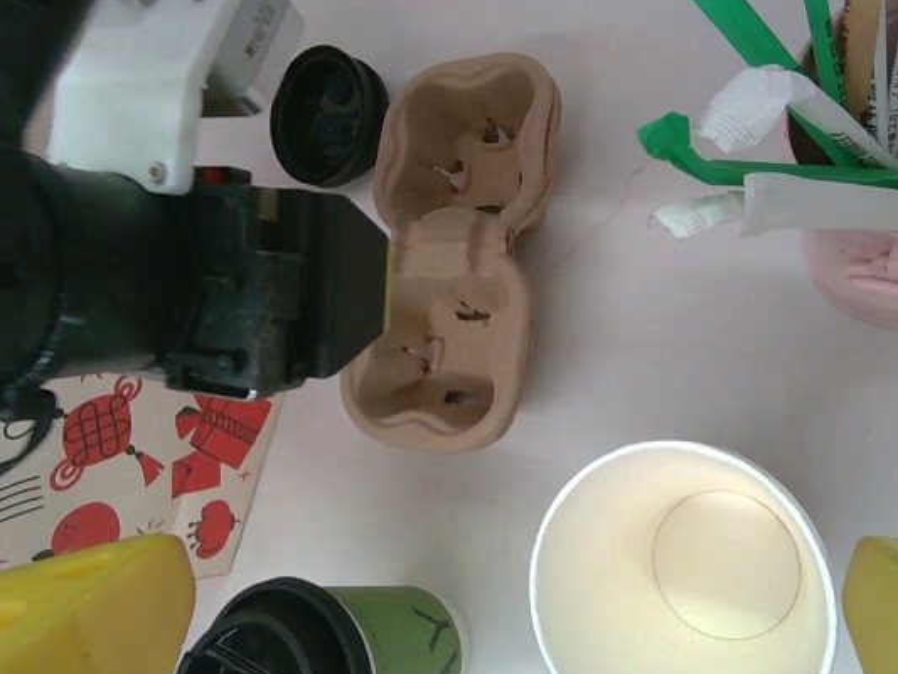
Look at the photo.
**Question:** For alignment with the cup near (686, 607), how should the TCP move sideways and vertically in the tool frame, in millimeters? Answer in JSON. Count right and down as positive.
**Answer:** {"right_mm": 74, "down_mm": 160}

**Question:** Would the hand remain short of the cup near (686, 607) following a 70 mm forward move along its axis? Answer in JSON.
**Answer:** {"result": true}

